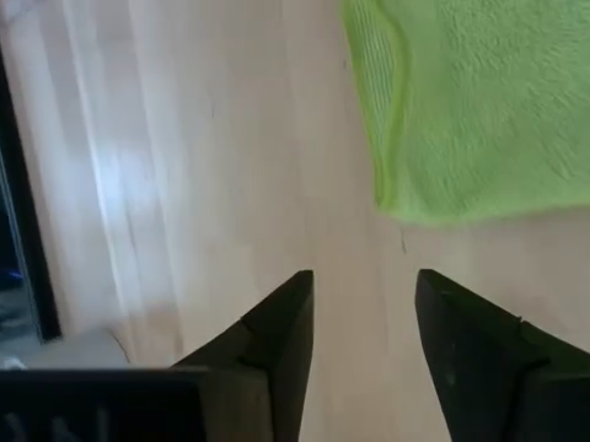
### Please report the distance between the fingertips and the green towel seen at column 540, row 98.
11.2cm

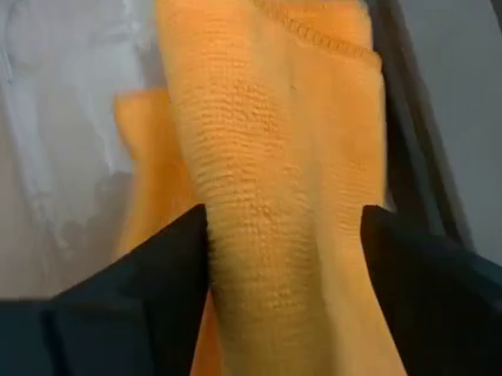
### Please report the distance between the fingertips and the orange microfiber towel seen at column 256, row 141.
2.6cm

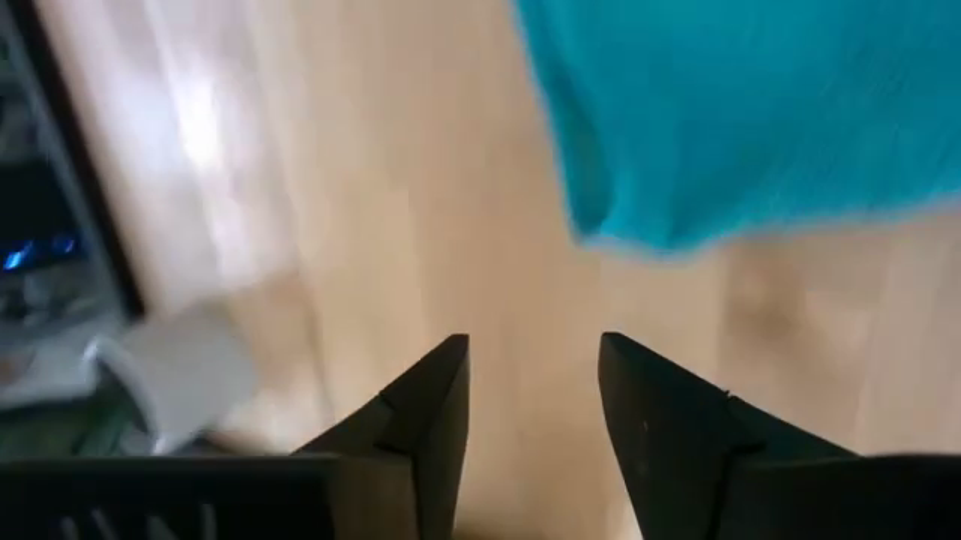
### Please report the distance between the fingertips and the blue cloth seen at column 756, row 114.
9.9cm

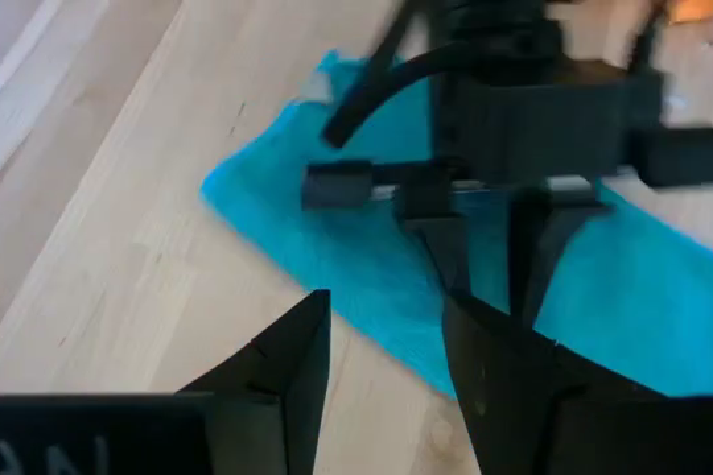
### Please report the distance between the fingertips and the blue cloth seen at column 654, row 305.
20.2cm

